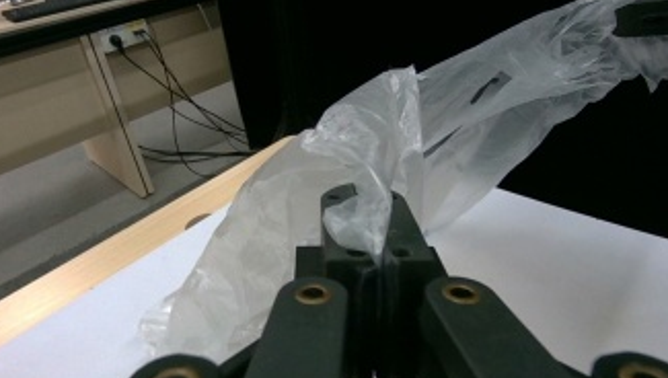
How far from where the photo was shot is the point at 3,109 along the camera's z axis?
1.356 m

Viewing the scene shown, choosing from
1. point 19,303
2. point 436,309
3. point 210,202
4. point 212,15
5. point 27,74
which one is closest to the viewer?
point 436,309

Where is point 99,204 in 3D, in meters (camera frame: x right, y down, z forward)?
(-0.994, 0.065, 1.860)

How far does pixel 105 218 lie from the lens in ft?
5.809

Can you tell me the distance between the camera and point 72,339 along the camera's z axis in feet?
1.350

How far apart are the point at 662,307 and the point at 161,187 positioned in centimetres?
183.2

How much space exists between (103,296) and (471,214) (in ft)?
1.342

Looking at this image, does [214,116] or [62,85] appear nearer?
[62,85]

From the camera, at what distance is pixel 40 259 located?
5.210ft

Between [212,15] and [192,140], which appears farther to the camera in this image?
[192,140]

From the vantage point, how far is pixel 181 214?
0.600 m

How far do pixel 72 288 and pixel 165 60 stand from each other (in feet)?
4.521

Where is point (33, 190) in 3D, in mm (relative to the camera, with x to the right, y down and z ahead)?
(-1380, 4, 2002)

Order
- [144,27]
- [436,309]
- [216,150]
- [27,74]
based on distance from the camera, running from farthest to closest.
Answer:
[216,150]
[144,27]
[27,74]
[436,309]

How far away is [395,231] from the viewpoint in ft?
0.303

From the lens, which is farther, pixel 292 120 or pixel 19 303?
pixel 292 120

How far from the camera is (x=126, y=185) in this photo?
196.0 centimetres

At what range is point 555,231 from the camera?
1.579ft

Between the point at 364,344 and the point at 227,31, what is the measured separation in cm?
149.8

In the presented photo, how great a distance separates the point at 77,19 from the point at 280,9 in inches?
24.17

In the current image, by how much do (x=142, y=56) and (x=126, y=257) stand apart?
130.8cm

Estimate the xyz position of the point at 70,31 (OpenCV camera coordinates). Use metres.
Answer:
(-0.607, -0.363, 1.008)

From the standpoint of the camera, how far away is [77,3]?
1.368 meters
